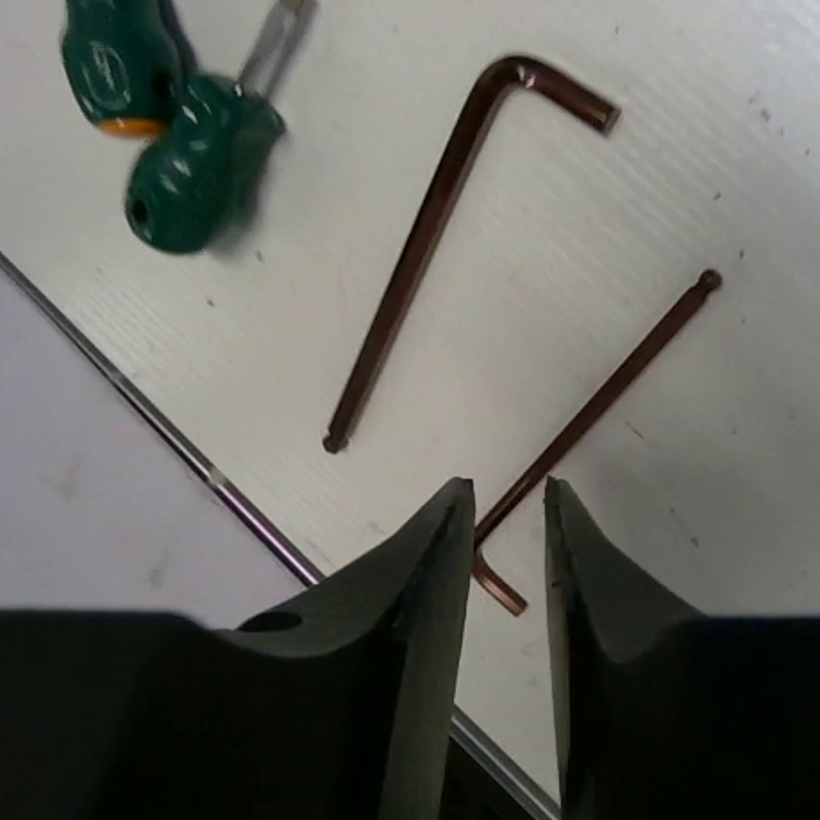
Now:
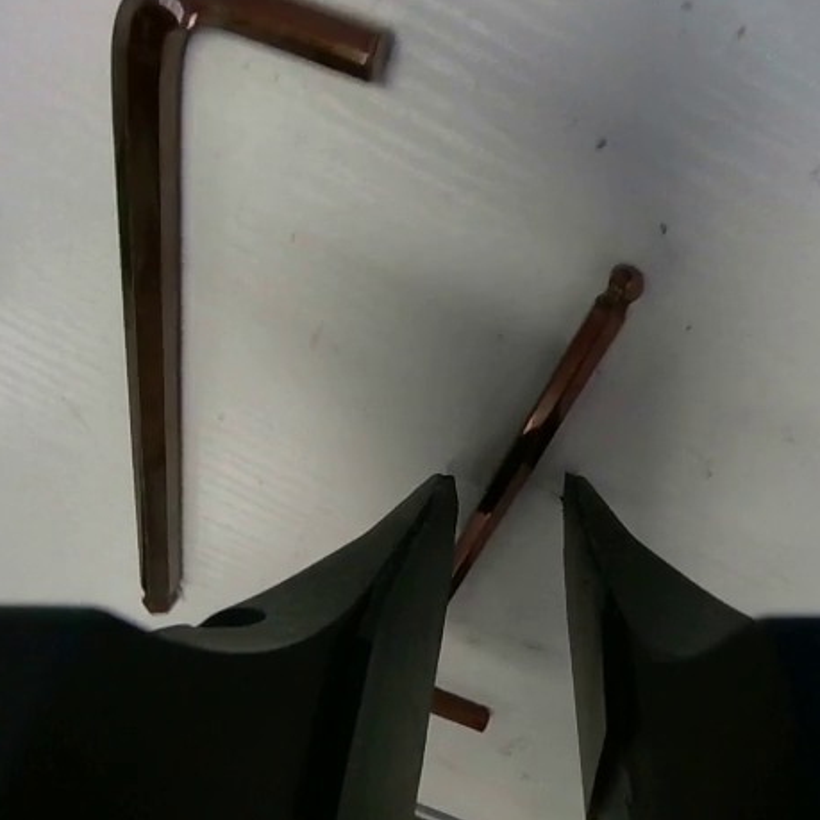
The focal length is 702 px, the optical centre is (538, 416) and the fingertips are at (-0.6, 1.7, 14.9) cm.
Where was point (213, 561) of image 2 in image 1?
[378, 427]
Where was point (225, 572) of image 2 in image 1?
[381, 439]
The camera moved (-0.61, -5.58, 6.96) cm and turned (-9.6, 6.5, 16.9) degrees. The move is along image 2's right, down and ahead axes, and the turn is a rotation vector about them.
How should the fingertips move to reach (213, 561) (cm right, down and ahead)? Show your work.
Match in image 1: (378, 427)
Lens distortion: small
Without the rotation = (378, 427) rotated by (9.6, -6.5, -16.9) degrees = (284, 369)
Parallax in y = 369 - 561 = -192 px
Pixels from centre = 369 - 416 = -47 px
Depth = (focal length × move down - pixels from centre × move ahead) / parallax = (702 × (-5.58) - (-47) × 6.96) / (-192) = (-3917.16 - (-327.12)) / (-192) = -3590.04 / (-192) = 18.7 cm
Right of the camera = (x - centre x) × depth / focal length = (213 - 538) × 18.7 / 702 = -8.7 cm
Down from the camera = (y - centre y) × depth / focal length = (561 - 416) × 18.7 / 702 = 3.9 cm
From the fingertips = (right, down, depth) - fingertips = (-8.7, 3.9, 18.7) - (-0.6, 1.7, 14.9) = (-8.1, 2.2, 3.8) cm
Between the fingers? no
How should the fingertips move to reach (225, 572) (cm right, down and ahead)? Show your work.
Match in image 1: (381, 439)
Lens distortion: small
Without the rotation = (381, 439) rotated by (9.6, -6.5, -16.9) degrees = (292, 380)
Parallax in y = 380 - 572 = -192 px
Pixels from centre = 380 - 416 = -36 px
Depth = (focal length × move down - pixels from centre × move ahead) / parallax = (702 × (-5.58) - (-36) × 6.96) / (-192) = (-3917.16 - (-250.56)) / (-192) = -3666.6 / (-192) = 19.1 cm
Right of the camera = (x - centre x) × depth / focal length = (225 - 538) × 19.1 / 702 = -8.5 cm
Down from the camera = (y - centre y) × depth / focal length = (572 - 416) × 19.1 / 702 = 4.2 cm
From the fingertips = (right, down, depth) - fingertips = (-8.5, 4.2, 19.1) - (-0.6, 1.7, 14.9) = (-7.9, 2.5, 4.2) cm
Between the fingers? no
